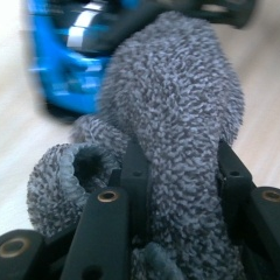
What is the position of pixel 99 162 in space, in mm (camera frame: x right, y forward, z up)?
(-15, 97, -9)

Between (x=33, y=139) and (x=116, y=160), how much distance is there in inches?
3.34

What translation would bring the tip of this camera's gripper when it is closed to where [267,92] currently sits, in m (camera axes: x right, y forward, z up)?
(0.086, 0.082, 0.045)

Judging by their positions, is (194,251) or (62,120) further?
(62,120)

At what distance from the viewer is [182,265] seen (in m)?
0.069

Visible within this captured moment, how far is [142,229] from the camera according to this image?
0.074m

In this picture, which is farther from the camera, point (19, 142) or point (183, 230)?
point (19, 142)

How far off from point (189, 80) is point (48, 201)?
0.191 feet

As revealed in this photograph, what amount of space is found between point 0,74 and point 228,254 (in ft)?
0.580

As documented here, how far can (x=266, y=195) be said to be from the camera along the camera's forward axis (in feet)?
0.221

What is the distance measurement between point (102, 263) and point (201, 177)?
32mm

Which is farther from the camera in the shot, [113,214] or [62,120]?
[62,120]

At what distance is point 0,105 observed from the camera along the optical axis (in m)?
0.166

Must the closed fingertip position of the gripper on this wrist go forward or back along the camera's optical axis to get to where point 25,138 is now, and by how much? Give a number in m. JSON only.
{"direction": "forward", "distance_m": 0.047}

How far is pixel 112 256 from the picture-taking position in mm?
50

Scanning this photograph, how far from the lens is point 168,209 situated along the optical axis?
0.070 metres

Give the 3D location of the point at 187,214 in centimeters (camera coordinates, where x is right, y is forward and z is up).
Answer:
(1.3, 6.7, -2.0)

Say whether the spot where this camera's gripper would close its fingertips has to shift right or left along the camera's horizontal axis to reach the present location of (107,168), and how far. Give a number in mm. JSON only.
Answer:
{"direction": "left", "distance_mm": 27}

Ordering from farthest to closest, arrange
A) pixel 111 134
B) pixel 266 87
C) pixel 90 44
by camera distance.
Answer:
1. pixel 266 87
2. pixel 90 44
3. pixel 111 134

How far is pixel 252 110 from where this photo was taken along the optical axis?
18.6cm

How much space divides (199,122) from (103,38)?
9.6 cm

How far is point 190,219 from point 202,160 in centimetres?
1.6

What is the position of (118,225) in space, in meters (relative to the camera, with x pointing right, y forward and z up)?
(-0.005, 0.059, -0.020)

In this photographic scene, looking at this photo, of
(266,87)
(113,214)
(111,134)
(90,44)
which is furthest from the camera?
(266,87)

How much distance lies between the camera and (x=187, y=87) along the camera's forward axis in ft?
0.252

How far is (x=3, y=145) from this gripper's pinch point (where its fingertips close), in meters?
0.107

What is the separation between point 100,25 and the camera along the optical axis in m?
0.151
